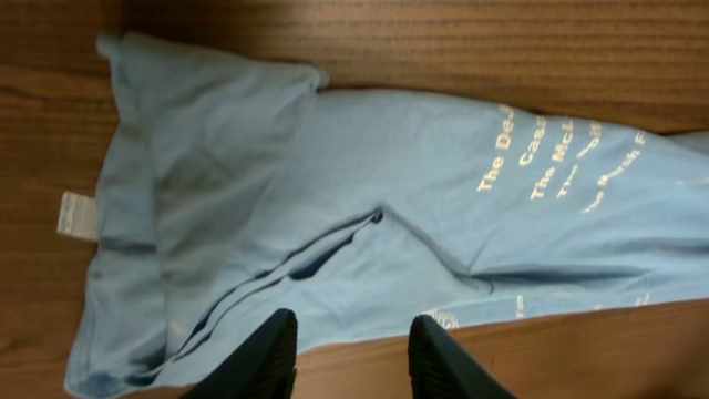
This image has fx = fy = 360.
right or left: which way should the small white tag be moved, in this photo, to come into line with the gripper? Right.
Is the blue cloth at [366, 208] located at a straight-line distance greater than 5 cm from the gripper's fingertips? Yes.
